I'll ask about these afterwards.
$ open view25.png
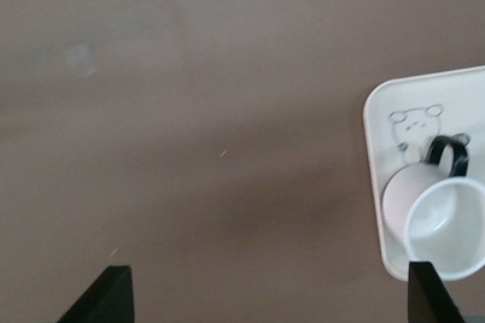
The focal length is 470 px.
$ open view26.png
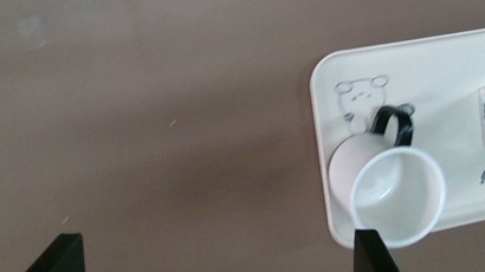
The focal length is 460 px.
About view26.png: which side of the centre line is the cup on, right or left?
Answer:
Right
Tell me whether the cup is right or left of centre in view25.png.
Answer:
Right
